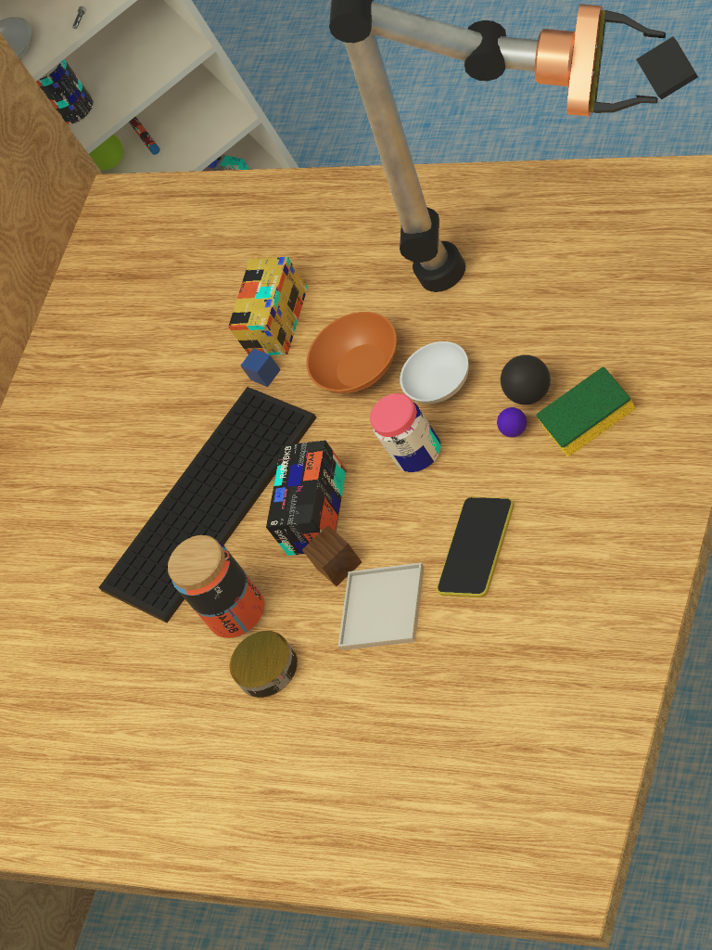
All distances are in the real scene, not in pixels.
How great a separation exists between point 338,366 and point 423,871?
0.82m

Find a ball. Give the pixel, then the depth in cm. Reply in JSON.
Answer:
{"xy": [525, 379], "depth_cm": 369.1}

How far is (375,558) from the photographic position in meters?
3.70

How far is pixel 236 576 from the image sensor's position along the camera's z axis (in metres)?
3.65

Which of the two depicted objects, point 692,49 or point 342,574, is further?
point 692,49

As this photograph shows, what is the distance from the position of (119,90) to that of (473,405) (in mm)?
1108

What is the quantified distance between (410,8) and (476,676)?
81.16 inches

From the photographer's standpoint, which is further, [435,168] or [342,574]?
[435,168]

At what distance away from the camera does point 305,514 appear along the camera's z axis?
12.112 ft

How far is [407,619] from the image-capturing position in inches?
142.42

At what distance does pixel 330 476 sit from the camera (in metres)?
3.75

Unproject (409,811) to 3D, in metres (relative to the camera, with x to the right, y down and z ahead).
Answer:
(0.066, 0.414, 3.454)

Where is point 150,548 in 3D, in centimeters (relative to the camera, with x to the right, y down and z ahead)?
(-28.2, 10.1, 384.4)

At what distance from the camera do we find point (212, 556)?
3.63 meters

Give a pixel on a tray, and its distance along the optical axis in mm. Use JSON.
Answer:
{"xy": [381, 607], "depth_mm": 3645}

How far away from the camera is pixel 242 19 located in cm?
542.6

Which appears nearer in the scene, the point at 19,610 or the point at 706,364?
the point at 706,364

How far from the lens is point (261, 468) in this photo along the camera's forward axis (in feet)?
12.62

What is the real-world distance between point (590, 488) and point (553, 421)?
10.9cm
